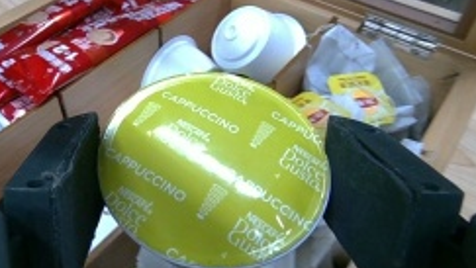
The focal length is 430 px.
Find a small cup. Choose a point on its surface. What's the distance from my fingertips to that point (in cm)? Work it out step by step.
Where the fingertips would meet: at (211, 157), depth ≈ 11.2 cm
Small cup: at (257, 36), depth ≈ 22.2 cm
Ahead = object depth - fingertip depth = 22.2 - 11.2 = 11.0 cm
Right of the fingertips ≈ 3.3 cm
Down from the fingertips ≈ -5.7 cm
Distance = √(ahead² + right² + down²) = √(11.0² + 3.3² + (-5.7)²) = 12.8 cm
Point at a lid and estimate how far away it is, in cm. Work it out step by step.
Pixel: (214, 175)
Edges: (98, 171), (328, 171)
Apparent span = 328 - 98 = 230 px
Actual span ≈ 4.6 cm
Depth = focal length × actual span / apparent span = 430 × 4.6 / 230 = 8.6 cm
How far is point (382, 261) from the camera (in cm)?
7.5
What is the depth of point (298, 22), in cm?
25.0
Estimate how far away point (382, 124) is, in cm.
20.8
